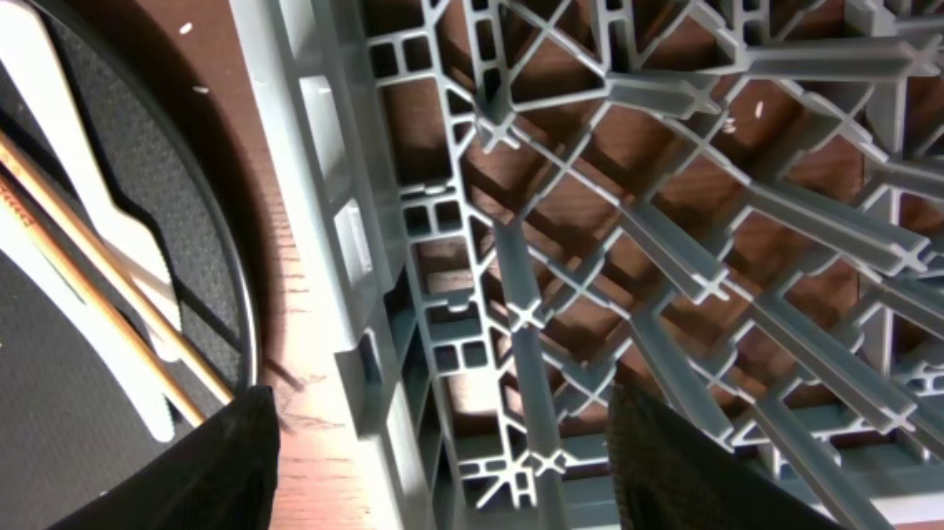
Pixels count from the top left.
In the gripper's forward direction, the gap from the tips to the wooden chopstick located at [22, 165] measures 6 inches.
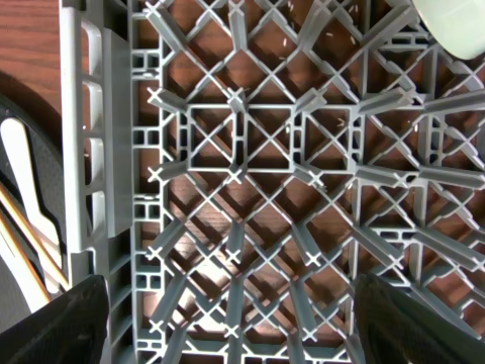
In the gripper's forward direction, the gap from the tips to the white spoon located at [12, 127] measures 9 inches.
